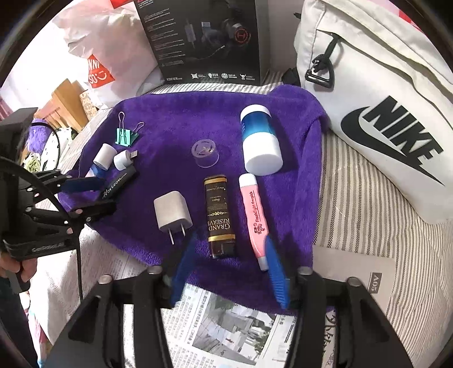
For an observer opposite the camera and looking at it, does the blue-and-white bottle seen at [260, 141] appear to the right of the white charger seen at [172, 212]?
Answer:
no
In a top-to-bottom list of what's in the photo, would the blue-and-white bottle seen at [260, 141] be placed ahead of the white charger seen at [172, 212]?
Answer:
yes
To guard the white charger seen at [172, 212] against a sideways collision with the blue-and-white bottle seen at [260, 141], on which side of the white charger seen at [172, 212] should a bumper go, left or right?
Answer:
right
